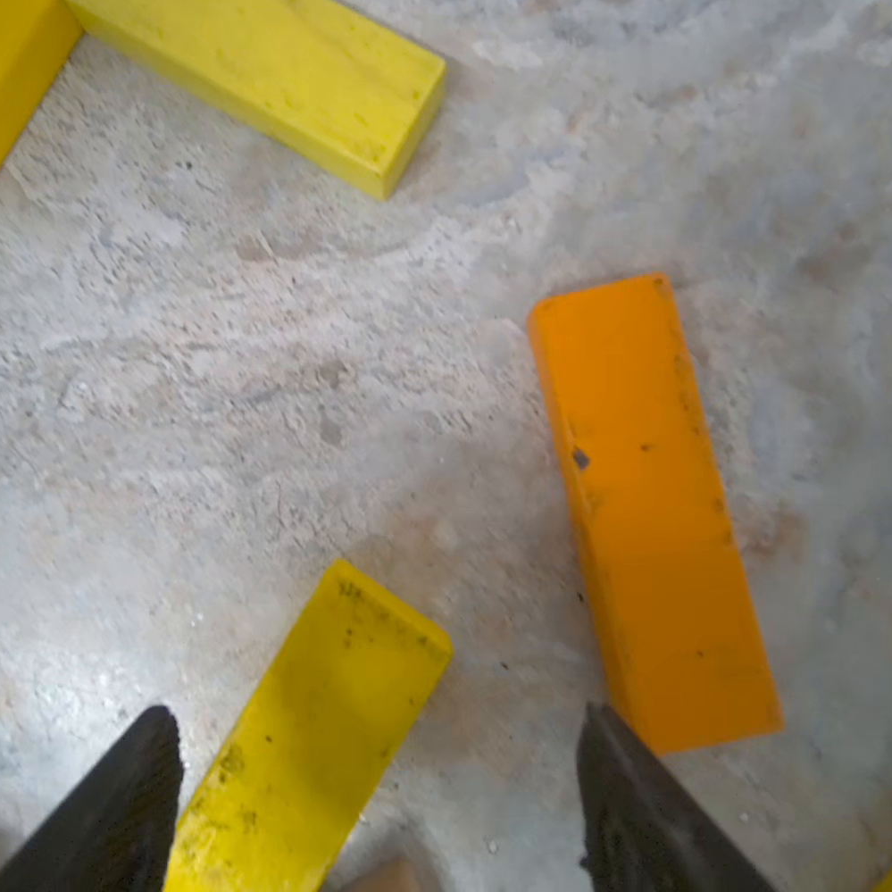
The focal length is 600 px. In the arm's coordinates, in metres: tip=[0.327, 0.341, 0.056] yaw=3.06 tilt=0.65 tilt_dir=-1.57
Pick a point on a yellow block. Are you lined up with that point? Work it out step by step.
Yellow block: pixel (308, 749)
Spot straight below the gripper: (379, 683)
Gap right in the picture ≈ -0.014 m
Gap up in the picture ≈ -0.012 m
Picture right, in the arm's axes = (cos(yaw), sin(yaw)) = (cos(3.06), sin(3.06)) = (-0.997, 0.082)
Picture up, in the arm's axes = (-sin(yaw), cos(yaw)) = (-0.082, -0.997)
Move = gap right * picture right + gap up * picture up = -0.014 * (-0.997, 0.082) + (-0.012) * (-0.082, -0.997) = (0.015, 0.011) m
Target = tip + move = (0.327, 0.341) + (0.015, 0.011) = (0.342, 0.352) m
Distance to move = sqrt(0.015^2 + 0.011^2) = 0.019 m
Lined up (within 0.02 m)? 0.019 < 0.02, so yes
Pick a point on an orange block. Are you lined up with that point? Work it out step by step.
Orange block: pixel (650, 516)
Spot straight below the gripper: (379, 683)
Gap right in the picture ≈ 0.056 m
Gap up in the picture ≈ 0.031 m
Picture right, in the arm's axes = (cos(yaw), sin(yaw)) = (cos(3.06), sin(3.06)) = (-0.997, 0.082)
Picture up, in the arm's axes = (-sin(yaw), cos(yaw)) = (-0.082, -0.997)
Move = gap right * picture right + gap up * picture up = 0.056 * (-0.997, 0.082) + 0.031 * (-0.082, -0.997) = (-0.058, -0.026) m
Target = tip + move = (0.327, 0.341) + (-0.058, -0.026) = (0.269, 0.315) m
Distance to move = sqrt((-0.058)^2 + (-0.026)^2) = 0.064 m
Lined up (within 0.02 m)? 0.064 >= 0.02, so no
